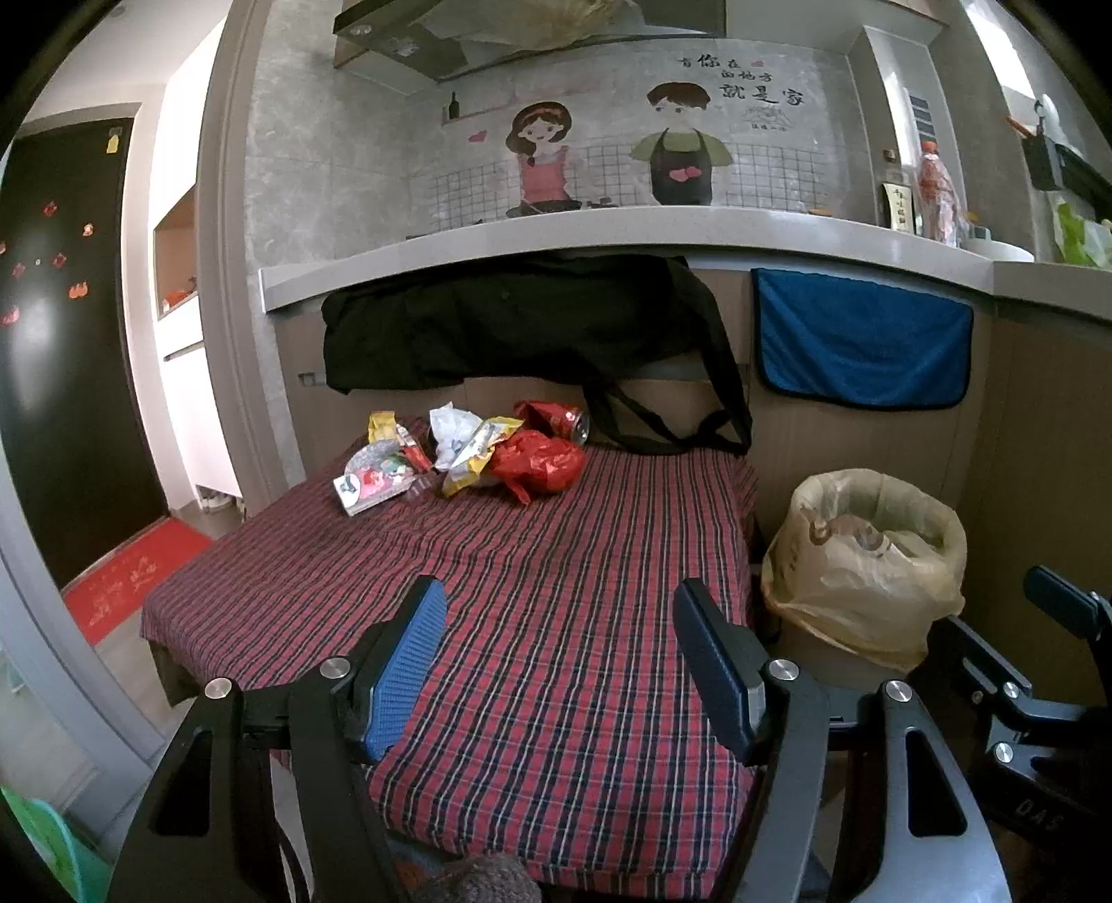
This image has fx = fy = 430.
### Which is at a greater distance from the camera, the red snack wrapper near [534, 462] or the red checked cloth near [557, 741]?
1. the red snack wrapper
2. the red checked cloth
1

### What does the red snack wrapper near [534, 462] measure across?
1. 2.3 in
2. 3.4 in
2

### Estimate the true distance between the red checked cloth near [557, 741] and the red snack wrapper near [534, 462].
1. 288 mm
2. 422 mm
1

